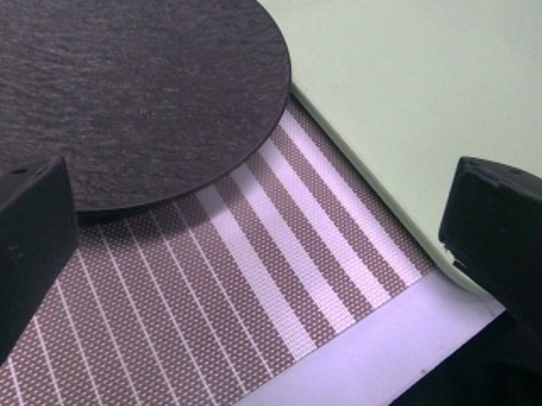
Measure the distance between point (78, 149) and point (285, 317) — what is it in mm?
129

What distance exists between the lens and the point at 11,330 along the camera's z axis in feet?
0.20

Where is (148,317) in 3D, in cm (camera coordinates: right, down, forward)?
(-5.3, 4.9, 15.3)

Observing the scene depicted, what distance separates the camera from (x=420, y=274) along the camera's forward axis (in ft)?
0.63

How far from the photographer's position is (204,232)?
0.18 metres

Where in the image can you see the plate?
(97,93)

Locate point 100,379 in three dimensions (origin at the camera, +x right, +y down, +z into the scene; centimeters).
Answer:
(-6.7, 7.0, 13.7)

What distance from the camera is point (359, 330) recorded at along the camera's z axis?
171mm

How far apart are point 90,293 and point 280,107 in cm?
13.2

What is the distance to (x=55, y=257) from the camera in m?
0.07

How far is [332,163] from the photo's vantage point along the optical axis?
8.54 inches

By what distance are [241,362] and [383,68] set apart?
0.711ft

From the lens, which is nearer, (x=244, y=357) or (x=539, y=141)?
(x=244, y=357)

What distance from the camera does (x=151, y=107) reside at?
199 millimetres

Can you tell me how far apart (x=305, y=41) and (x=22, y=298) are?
9.91 inches

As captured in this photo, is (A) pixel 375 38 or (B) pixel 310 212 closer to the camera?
(B) pixel 310 212

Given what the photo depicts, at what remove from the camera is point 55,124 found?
18.1 cm

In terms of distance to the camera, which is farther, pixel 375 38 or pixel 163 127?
pixel 375 38
